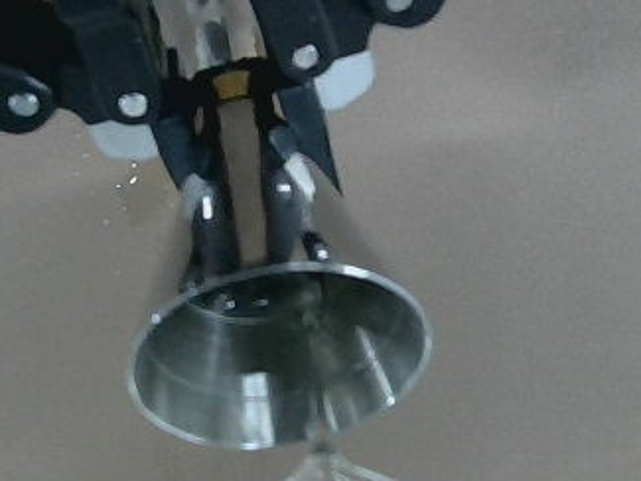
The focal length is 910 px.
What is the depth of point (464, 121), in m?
0.319
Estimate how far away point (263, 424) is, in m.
0.162
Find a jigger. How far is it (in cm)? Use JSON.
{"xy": [279, 338], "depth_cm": 16.2}
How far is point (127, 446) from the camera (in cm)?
37.2
